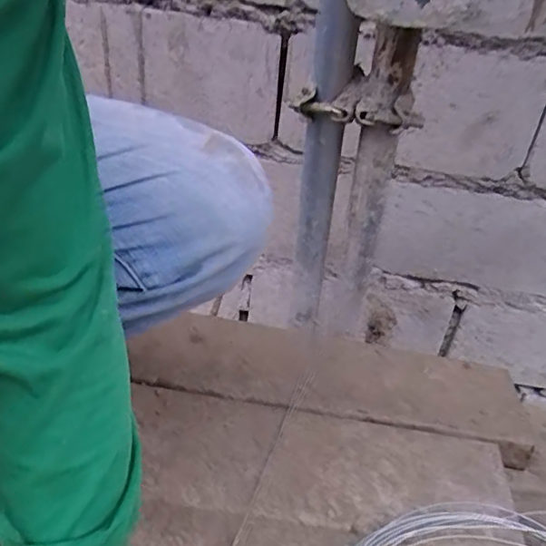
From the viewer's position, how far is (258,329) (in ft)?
2.73

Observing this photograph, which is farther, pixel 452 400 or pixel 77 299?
pixel 452 400

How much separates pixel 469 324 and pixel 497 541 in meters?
0.66

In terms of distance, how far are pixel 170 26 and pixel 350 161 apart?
1.111 ft

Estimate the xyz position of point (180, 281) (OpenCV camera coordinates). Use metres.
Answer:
(-0.067, 0.006, 0.409)

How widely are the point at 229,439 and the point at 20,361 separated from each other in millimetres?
372

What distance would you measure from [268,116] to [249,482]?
560mm

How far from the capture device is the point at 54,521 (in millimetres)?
354

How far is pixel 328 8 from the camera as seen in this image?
1.873ft

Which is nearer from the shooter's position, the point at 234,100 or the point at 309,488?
the point at 309,488

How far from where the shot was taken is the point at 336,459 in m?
0.65

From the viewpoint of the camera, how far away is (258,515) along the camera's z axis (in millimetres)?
578

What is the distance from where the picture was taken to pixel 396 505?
607 millimetres

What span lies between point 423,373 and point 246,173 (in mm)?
493

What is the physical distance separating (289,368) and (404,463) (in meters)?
0.19

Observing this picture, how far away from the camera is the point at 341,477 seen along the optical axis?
0.63 metres

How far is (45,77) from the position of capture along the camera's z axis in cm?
26.5

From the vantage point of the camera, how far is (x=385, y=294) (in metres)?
1.13

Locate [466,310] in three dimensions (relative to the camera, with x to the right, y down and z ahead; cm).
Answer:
(40.4, 7.9, 117.8)

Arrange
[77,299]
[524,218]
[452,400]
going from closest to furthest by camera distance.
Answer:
[77,299], [452,400], [524,218]

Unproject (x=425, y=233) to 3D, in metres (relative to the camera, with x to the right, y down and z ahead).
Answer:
(0.291, -0.075, 1.076)

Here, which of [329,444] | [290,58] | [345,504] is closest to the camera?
[345,504]

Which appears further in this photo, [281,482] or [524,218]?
[524,218]
